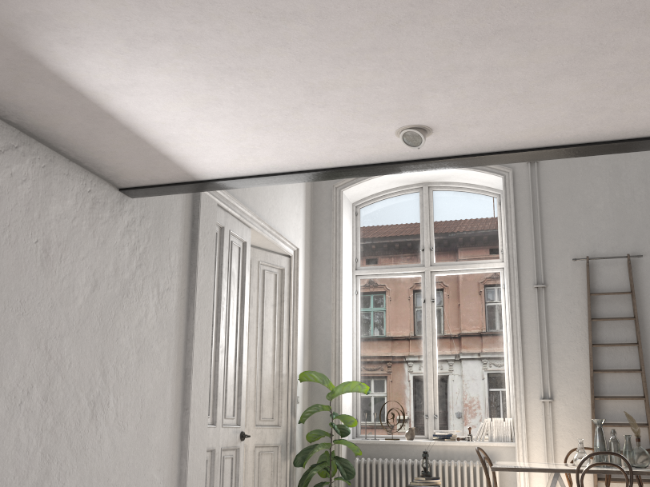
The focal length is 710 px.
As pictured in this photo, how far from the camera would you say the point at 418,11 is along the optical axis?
2.48 meters

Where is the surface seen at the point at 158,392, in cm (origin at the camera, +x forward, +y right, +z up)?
(458, -109, -97)

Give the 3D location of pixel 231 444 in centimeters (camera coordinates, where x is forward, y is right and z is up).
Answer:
(570, -76, -163)

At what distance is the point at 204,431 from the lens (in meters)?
5.19

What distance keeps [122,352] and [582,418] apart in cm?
474

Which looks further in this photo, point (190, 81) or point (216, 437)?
point (216, 437)

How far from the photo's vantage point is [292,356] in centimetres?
722

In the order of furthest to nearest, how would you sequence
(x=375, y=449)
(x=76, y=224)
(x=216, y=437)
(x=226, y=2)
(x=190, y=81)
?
(x=375, y=449) → (x=216, y=437) → (x=76, y=224) → (x=190, y=81) → (x=226, y=2)

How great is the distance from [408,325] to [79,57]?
19.4 feet

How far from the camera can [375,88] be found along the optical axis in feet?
9.93

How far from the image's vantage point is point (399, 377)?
26.3ft

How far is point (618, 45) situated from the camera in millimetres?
2689

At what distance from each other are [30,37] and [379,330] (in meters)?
6.09

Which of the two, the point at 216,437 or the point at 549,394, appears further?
the point at 549,394

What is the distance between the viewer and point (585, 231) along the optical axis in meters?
7.37

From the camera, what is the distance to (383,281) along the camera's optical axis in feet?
27.4

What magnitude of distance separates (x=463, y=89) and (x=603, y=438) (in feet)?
13.4

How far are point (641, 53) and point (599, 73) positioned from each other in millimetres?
181

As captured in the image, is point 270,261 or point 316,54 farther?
point 270,261

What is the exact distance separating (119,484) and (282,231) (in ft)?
11.6

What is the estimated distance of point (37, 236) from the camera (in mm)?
3541

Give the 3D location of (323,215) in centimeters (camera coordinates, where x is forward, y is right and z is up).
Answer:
(822, -1, 32)

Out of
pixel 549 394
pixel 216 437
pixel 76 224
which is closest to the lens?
pixel 76 224
